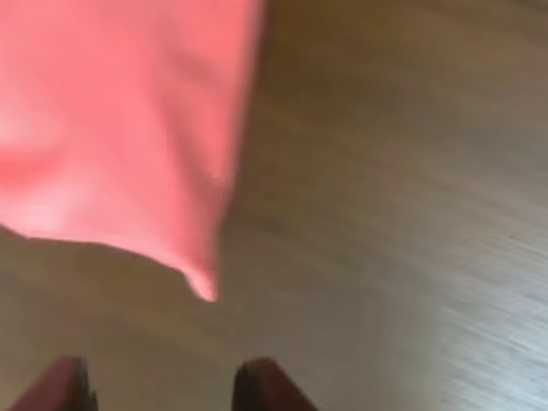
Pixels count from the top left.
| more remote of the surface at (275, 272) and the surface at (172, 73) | the surface at (275, 272) |
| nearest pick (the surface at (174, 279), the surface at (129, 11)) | the surface at (129, 11) |
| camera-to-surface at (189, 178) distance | 25 cm |
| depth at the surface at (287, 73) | 25 cm |
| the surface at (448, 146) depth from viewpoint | 25 cm |
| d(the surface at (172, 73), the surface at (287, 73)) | 4 cm |
